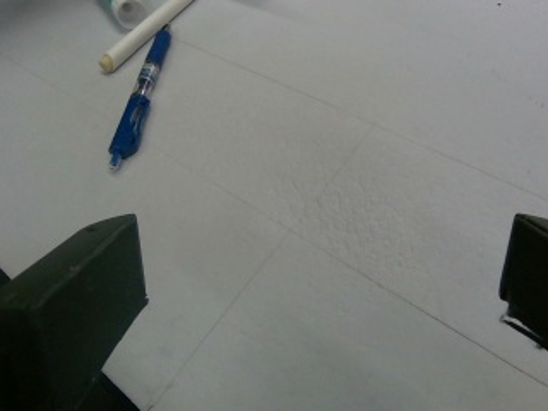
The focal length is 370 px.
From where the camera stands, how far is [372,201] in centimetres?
20.9

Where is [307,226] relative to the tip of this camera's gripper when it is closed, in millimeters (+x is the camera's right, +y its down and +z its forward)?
(6, 5, 94)

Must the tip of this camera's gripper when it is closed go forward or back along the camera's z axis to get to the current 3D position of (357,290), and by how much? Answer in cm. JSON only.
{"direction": "forward", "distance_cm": 7.2}

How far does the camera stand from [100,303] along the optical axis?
73 millimetres

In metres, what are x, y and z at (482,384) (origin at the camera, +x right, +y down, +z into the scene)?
(0.090, 0.077, 0.156)

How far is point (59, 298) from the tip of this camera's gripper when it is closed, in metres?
0.070

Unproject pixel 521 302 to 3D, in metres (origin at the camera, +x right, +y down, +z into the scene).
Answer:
(0.059, 0.023, 0.086)

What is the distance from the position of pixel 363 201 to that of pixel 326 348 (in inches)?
3.27

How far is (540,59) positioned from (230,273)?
25.8 centimetres

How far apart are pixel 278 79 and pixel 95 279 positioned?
0.228 metres

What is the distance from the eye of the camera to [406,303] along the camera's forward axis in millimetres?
177

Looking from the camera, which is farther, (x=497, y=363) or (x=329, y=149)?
(x=329, y=149)

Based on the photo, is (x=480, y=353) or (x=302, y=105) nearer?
(x=480, y=353)

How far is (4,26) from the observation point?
13.57 inches

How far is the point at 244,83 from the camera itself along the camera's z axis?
0.892ft

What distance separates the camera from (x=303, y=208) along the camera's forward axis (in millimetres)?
212

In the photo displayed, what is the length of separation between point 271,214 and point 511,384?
138 millimetres

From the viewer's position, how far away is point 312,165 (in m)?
0.227

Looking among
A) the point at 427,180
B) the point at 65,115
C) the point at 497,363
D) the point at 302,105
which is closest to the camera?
the point at 497,363

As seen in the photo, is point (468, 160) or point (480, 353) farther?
point (468, 160)

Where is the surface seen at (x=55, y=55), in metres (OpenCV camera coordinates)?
(-0.181, -0.125, 0.314)

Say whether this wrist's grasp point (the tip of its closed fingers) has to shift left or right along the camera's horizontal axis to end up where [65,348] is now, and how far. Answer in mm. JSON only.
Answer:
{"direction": "left", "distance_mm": 48}

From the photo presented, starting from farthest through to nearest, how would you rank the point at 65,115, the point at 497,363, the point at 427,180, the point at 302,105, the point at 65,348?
1. the point at 65,115
2. the point at 302,105
3. the point at 427,180
4. the point at 497,363
5. the point at 65,348

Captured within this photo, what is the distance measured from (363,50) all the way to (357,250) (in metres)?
0.165

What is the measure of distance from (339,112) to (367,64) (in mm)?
52

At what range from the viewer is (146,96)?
0.264 meters

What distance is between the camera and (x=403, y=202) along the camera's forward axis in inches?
8.12
